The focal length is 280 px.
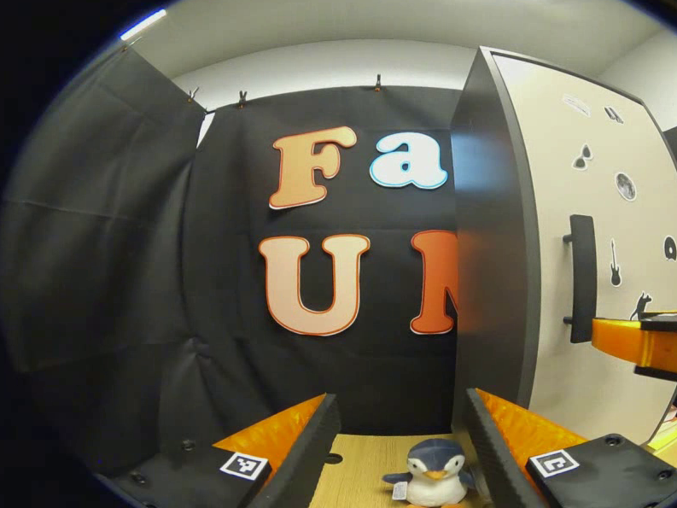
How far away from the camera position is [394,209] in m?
0.752

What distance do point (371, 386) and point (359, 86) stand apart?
1.188m

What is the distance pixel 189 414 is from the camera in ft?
2.136

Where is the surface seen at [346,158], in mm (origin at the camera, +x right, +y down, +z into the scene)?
(12, -345, 823)

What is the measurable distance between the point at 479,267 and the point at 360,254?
374 millimetres

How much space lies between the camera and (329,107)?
0.887 meters

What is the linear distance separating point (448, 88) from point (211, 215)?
40.15 inches

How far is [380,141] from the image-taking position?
81.9cm

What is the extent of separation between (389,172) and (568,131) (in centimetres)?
58.4

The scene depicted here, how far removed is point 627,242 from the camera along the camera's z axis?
0.637ft

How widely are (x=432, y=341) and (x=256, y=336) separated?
1.744 ft

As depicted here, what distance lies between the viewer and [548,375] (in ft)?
0.673

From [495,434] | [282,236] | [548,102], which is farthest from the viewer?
[282,236]

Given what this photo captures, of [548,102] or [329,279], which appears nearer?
[548,102]

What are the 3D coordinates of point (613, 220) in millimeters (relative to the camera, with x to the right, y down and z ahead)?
(327, -57, 204)

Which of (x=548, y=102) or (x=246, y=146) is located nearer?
(x=548, y=102)

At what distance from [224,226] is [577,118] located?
0.958 metres

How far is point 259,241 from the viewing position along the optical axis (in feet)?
2.748

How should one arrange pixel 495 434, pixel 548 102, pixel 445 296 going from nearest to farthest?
1. pixel 495 434
2. pixel 548 102
3. pixel 445 296

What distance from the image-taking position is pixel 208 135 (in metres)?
0.946

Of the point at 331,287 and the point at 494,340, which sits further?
the point at 331,287

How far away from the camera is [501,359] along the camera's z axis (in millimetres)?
281

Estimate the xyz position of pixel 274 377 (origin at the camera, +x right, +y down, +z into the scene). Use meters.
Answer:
(-0.223, 0.434, 0.772)
